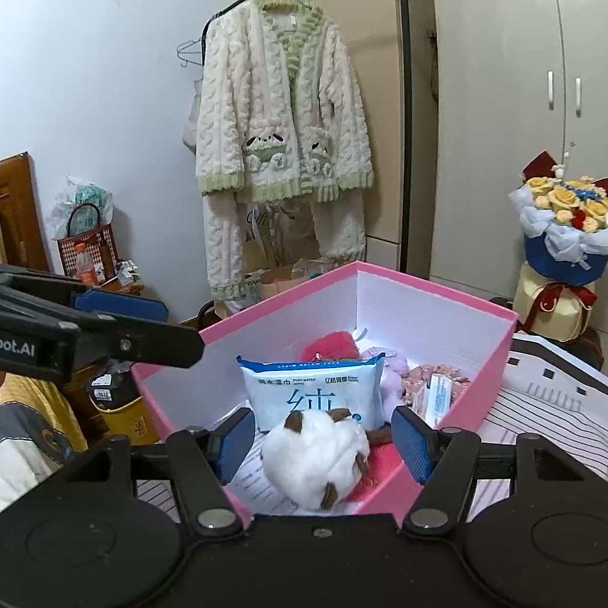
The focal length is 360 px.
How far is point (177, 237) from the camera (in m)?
1.467
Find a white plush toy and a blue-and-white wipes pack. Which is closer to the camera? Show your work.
White plush toy: at (315, 456), depth ≈ 24.6 cm
Blue-and-white wipes pack: at (311, 396), depth ≈ 29.4 cm
Comparison: 24.6 < 29.4
Closer: white plush toy
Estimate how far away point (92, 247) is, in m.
1.094
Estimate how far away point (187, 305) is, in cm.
164.7
